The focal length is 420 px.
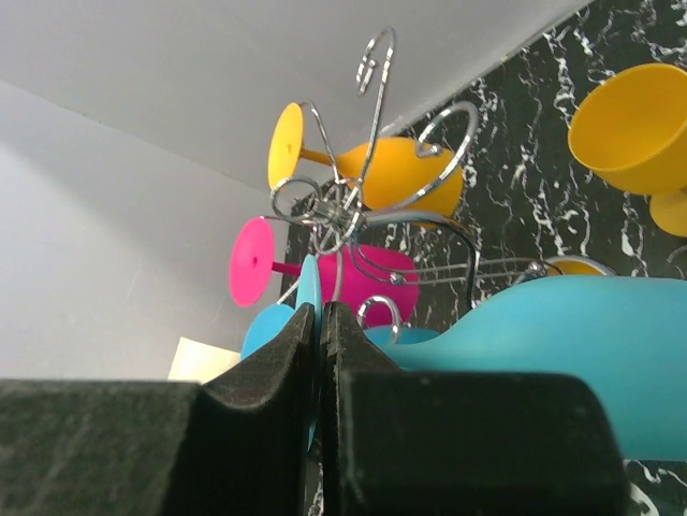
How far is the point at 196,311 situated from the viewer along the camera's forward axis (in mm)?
933

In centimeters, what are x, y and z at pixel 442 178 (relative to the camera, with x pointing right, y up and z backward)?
(4.6, 3.9, -19.9)

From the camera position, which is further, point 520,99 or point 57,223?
point 57,223

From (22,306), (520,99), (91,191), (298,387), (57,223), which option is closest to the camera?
(298,387)

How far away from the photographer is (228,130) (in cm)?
91.9

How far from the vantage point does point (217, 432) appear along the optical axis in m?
0.041

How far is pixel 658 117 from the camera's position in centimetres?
33.3

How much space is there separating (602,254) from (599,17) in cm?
32.8

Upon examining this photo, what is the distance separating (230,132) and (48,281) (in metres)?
0.460

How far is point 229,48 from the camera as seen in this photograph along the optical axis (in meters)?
0.731

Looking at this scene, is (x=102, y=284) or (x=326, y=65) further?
(x=102, y=284)

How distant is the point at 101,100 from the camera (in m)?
0.852

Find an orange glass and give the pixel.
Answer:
[633,129]

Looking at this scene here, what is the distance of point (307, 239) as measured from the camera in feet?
3.304

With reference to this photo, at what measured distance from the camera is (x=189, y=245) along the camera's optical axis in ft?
3.155

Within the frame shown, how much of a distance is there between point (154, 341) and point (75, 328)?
143 millimetres

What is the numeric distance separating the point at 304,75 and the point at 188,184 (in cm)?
40.5

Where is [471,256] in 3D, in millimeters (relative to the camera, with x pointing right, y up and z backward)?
(103, 5, -341)
